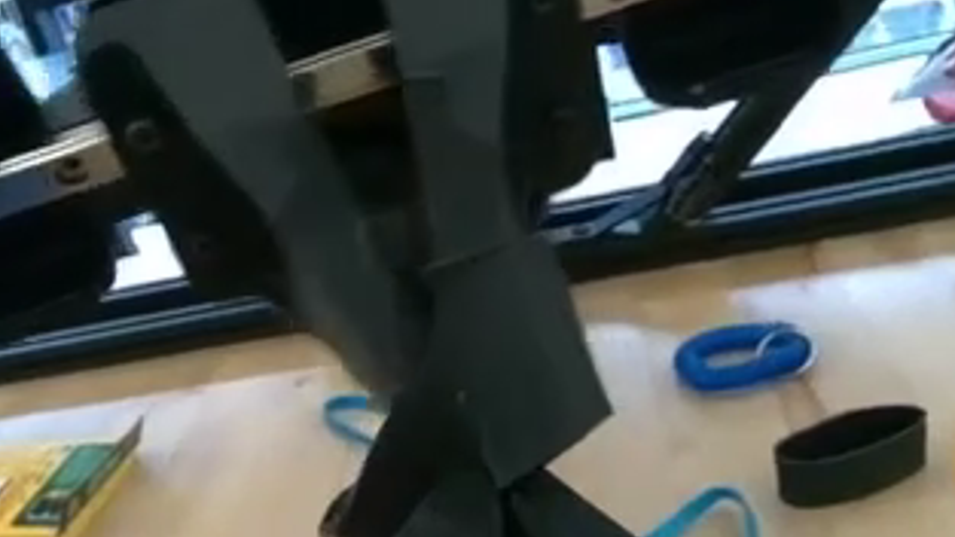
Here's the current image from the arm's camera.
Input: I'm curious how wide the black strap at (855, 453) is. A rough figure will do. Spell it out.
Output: three centimetres
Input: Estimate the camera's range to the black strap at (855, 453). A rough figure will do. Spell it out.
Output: thirty-four centimetres
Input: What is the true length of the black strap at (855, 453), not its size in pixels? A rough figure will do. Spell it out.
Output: five centimetres
